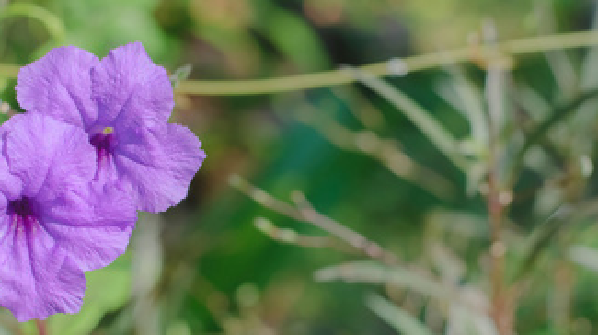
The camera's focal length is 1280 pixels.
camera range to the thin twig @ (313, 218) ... 36.6 cm
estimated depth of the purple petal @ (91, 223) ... 26.4 cm
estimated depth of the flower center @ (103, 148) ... 27.5 cm
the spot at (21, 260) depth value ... 26.6 cm
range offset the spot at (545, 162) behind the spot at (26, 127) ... 19.0 cm
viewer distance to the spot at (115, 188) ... 26.9 cm
